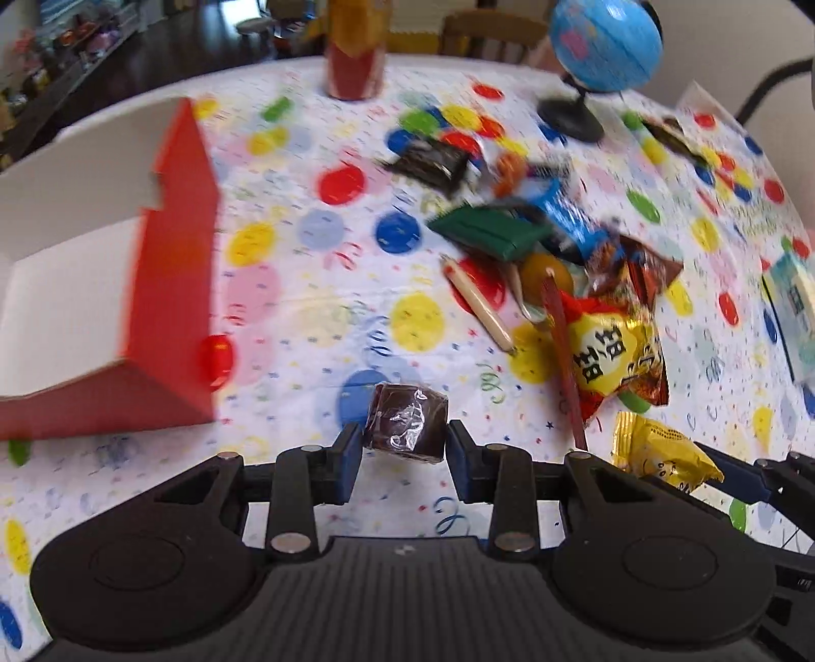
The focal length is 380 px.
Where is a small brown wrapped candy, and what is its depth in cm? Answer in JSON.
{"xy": [407, 423], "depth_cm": 14.6}
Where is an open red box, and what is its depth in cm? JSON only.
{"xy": [167, 284], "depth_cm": 17.4}
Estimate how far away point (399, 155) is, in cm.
31.7
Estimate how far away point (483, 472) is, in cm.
10.4
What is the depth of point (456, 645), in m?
0.04
